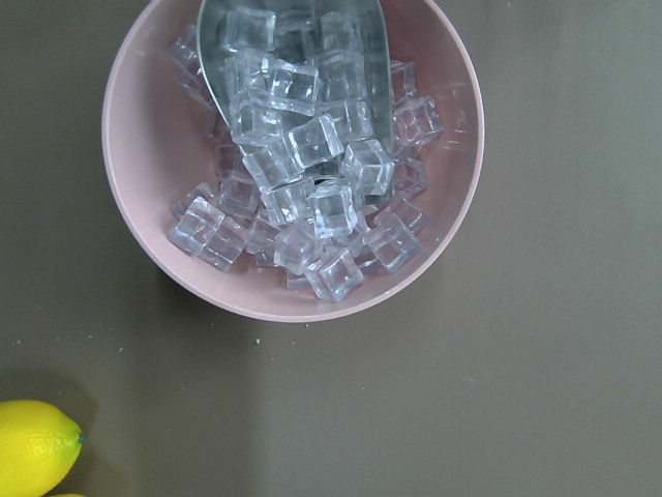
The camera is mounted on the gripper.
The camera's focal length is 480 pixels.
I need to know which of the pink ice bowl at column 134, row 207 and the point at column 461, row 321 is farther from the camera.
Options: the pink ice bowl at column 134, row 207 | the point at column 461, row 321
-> the point at column 461, row 321
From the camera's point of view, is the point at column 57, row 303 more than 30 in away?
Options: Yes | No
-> No
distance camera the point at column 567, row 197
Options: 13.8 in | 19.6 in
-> 13.8 in
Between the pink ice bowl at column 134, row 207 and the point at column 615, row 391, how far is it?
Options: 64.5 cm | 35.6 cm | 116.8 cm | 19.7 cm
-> 35.6 cm
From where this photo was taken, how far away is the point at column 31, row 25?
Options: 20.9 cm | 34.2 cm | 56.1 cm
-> 34.2 cm
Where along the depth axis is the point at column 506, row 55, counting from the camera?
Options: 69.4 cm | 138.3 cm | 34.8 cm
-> 34.8 cm
